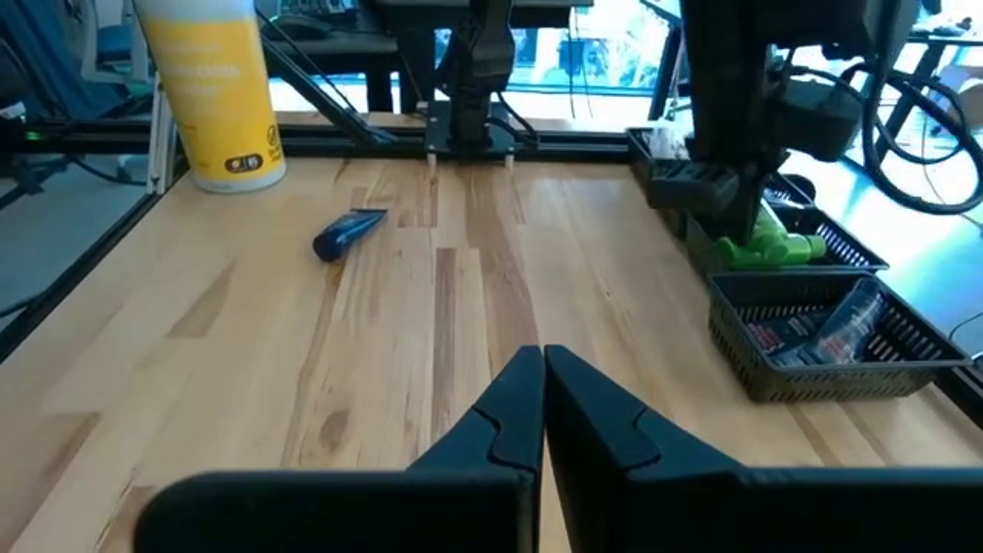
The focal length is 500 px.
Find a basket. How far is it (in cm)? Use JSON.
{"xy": [923, 347], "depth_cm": 38.1}
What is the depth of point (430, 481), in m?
0.04
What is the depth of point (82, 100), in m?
2.18
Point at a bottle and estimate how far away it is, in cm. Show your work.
Location: (203, 33)
Opposite edges: (169, 100), (268, 81)
Apparent size = √((268 − 169)² + (100 − 81)²) = 101 px
Actual size ≈ 10.2 cm
Depth = focal length × actual size ÷ apparent size = 500 × 10.2 ÷ 101 = 50.5 cm
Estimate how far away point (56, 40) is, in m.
2.05
